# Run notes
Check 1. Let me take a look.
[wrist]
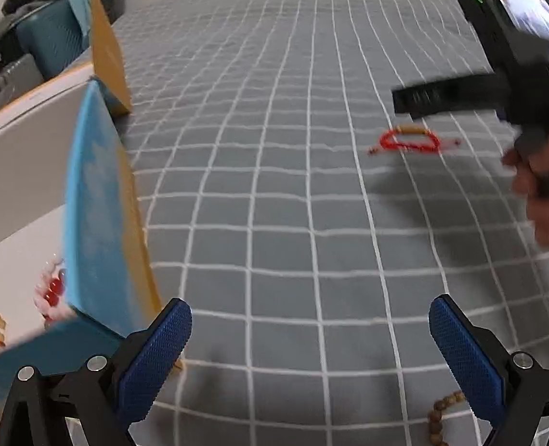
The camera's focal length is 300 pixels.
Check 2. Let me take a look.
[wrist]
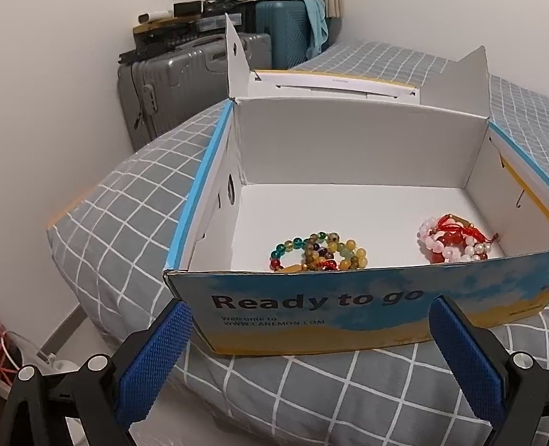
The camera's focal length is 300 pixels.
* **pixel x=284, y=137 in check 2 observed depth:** 33.1cm
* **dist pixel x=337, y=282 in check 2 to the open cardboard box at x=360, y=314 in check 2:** 4.3cm
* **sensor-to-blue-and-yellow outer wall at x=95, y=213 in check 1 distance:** 14.4cm
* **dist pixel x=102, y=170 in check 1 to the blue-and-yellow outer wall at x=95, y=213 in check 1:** 5.1cm
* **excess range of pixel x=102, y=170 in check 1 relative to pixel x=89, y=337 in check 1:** 8.1cm
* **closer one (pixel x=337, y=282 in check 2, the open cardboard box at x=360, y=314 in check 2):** Pixel x=337, y=282 in check 2
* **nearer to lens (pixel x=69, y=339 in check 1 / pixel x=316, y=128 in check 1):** Pixel x=69, y=339 in check 1
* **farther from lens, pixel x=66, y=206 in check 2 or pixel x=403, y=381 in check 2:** Pixel x=66, y=206 in check 2
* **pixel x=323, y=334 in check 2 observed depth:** 19.2cm
